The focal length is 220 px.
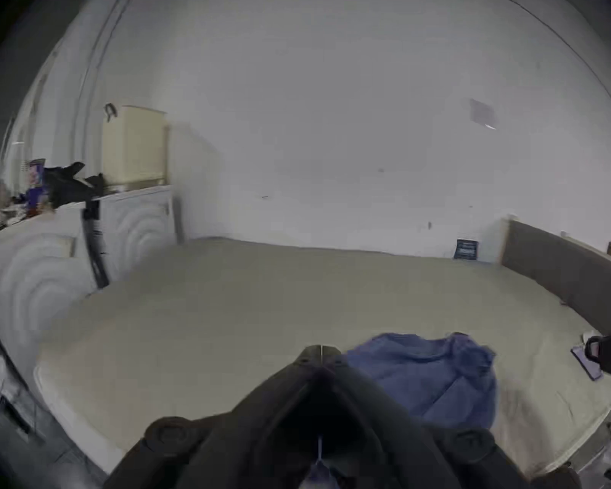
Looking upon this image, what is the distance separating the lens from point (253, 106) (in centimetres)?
112.5

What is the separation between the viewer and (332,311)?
0.612 meters

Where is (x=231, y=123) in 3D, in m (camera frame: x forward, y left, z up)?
(1.168, 0.465, 0.751)

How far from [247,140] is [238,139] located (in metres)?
0.058

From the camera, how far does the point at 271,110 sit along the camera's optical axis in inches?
43.90

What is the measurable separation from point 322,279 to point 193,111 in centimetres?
137.9

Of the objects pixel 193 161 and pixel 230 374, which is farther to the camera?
pixel 193 161

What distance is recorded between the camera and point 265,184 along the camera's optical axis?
4.050 ft

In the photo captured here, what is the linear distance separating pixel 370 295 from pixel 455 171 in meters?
0.941

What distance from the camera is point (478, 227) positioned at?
41.91 inches

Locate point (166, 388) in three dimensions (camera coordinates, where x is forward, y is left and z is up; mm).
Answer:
(306, 282, -275)

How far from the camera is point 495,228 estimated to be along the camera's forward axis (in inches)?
40.89

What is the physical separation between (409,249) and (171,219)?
57.07 inches

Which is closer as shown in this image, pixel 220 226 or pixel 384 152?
pixel 384 152

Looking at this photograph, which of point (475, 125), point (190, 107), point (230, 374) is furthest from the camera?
point (190, 107)

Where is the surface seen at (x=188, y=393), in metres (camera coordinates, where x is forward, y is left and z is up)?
(0.307, 0.229, -0.275)

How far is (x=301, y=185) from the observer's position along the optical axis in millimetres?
1203

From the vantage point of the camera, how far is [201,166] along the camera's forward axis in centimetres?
126.9

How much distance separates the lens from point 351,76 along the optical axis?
3.254 feet

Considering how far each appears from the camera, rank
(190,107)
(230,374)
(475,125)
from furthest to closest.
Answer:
(190,107) → (475,125) → (230,374)

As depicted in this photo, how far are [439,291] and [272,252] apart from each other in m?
0.845

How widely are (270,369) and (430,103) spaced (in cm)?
145.0

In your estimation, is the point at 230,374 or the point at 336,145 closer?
the point at 230,374
